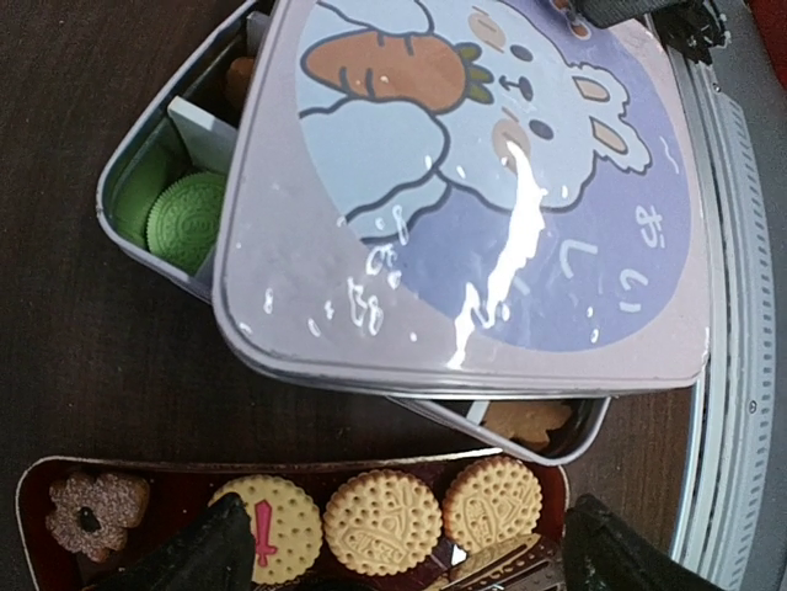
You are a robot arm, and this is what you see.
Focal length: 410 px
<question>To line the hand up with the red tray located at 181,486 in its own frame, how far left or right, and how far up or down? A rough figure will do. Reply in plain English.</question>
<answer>The gripper should go 9 cm to the left and 4 cm down.</answer>
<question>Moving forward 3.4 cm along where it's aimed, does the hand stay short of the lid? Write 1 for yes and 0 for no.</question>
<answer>1</answer>
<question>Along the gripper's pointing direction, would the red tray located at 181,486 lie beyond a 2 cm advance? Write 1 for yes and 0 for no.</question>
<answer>1</answer>
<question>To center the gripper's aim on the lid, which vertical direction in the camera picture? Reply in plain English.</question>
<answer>Head up to aim at the lid.</answer>
